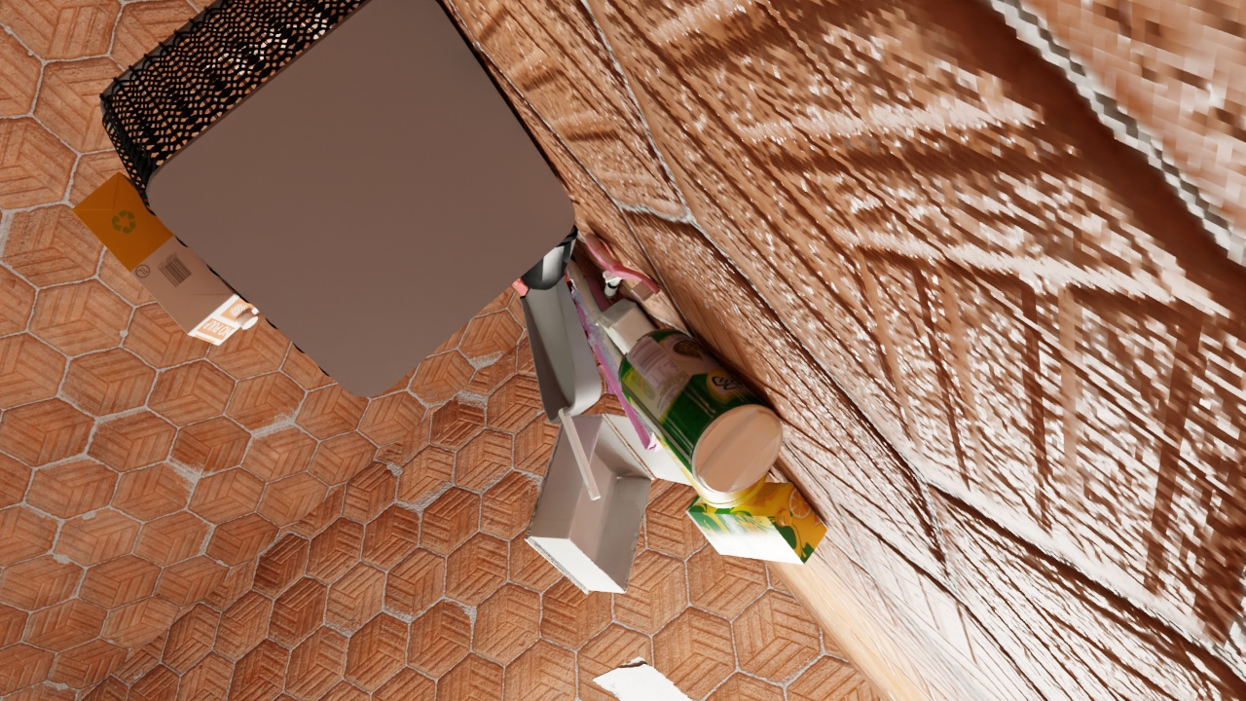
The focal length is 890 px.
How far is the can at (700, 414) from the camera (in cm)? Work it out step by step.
Endpoints: (641, 336), (760, 480)
Actual span ≈ 12.9 cm
Apparent span = √((760 − 641)² + (480 − 336)²) = 187 px
Depth = focal length × actual span / apparent span = 890 × 12.9 / 187 = 61.4 cm
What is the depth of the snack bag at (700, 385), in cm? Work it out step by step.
Endpoints: (602, 311), (764, 474)
Actual span ≈ 21.7 cm
Apparent span = √((764 − 602)² + (474 − 311)²) = 230 px
Depth = focal length × actual span / apparent span = 890 × 21.7 / 230 = 84.0 cm
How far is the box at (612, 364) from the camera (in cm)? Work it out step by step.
Endpoints: (569, 262), (650, 450)
Actual span ≈ 21.4 cm
Apparent span = √((650 − 569)² + (450 − 262)²) = 205 px
Depth = focal length × actual span / apparent span = 890 × 21.4 / 205 = 92.9 cm
